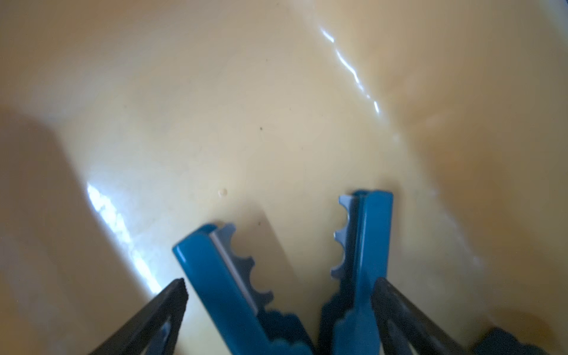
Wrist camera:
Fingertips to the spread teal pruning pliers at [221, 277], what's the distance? I estimate 0.029 m.
